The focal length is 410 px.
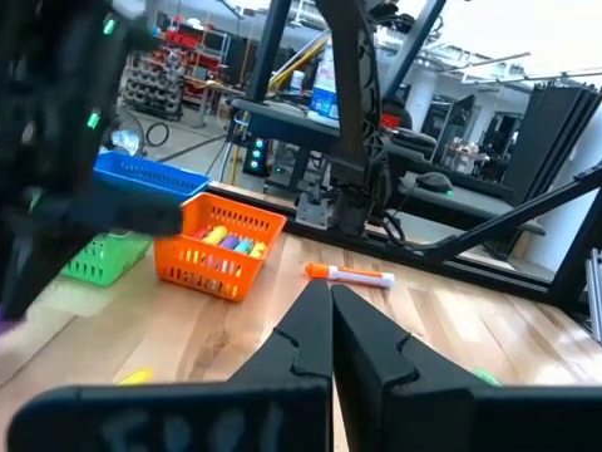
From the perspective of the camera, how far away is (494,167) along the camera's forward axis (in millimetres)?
4119

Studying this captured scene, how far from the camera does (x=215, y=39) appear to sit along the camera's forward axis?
447.9cm

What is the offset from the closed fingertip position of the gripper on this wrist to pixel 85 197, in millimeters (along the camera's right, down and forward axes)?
(-122, -35, 103)

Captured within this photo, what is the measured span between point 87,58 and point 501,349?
47.7cm

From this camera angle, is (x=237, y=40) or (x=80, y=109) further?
(x=237, y=40)

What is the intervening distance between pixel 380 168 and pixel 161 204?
0.416m

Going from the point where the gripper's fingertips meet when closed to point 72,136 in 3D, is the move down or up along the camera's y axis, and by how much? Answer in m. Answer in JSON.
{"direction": "up", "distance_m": 0.073}

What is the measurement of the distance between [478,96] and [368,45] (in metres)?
3.979

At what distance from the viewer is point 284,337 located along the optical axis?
2.88 inches

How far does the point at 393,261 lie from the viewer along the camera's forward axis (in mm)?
629

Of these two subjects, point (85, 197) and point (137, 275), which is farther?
point (137, 275)

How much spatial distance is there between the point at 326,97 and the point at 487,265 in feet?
1.582

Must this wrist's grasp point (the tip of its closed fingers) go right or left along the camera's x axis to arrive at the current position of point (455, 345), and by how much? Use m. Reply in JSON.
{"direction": "right", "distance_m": 0.158}

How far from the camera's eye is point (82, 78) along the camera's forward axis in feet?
0.776

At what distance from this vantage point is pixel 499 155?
407.6 centimetres

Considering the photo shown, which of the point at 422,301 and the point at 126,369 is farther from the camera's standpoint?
the point at 422,301

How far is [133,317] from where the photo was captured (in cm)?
32.9

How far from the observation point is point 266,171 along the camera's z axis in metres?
3.565

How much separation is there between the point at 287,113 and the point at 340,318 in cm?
88.3

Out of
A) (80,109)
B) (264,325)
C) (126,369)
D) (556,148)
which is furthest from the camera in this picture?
(556,148)

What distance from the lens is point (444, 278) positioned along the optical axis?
2.047 ft

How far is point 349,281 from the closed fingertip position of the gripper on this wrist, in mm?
404

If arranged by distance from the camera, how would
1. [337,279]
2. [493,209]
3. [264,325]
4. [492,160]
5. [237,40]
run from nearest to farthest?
[264,325]
[337,279]
[493,209]
[492,160]
[237,40]

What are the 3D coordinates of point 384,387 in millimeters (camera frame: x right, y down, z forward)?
(13, 24, 61)

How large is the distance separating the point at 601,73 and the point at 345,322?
442.3 centimetres

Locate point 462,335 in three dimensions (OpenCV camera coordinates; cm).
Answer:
(18.3, 12.4, 45.9)

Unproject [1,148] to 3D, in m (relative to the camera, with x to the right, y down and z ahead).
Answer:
(-0.156, -0.040, 0.209)
